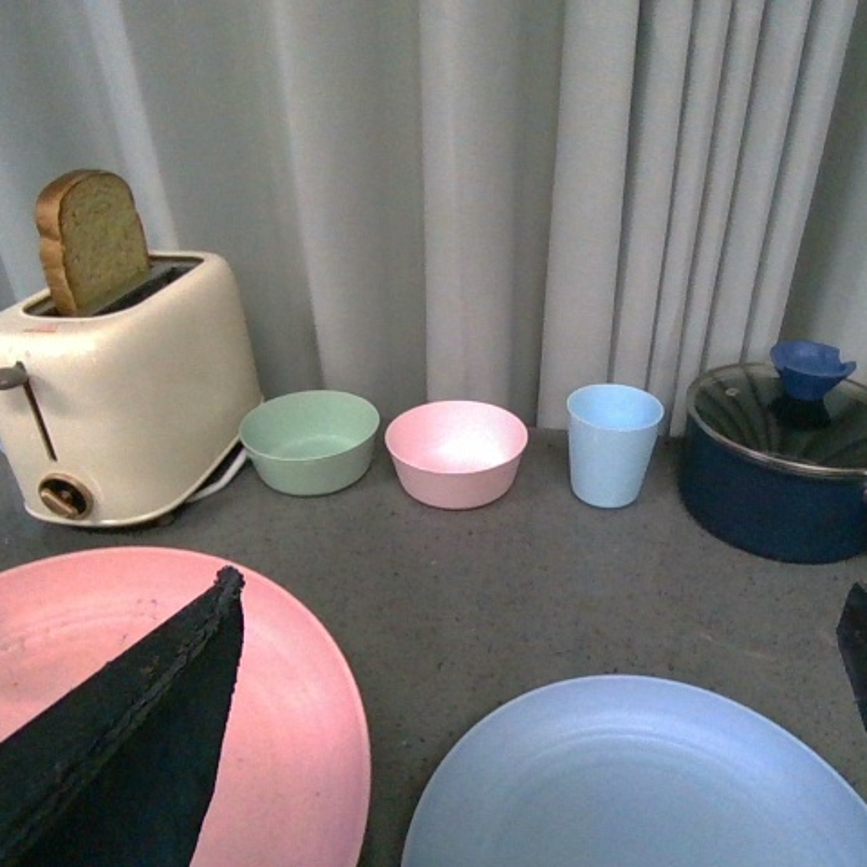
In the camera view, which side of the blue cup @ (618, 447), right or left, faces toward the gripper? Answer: left
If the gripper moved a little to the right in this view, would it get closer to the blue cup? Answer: yes
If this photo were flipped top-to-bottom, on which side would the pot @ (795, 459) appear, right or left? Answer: right
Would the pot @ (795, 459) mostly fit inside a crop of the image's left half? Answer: no
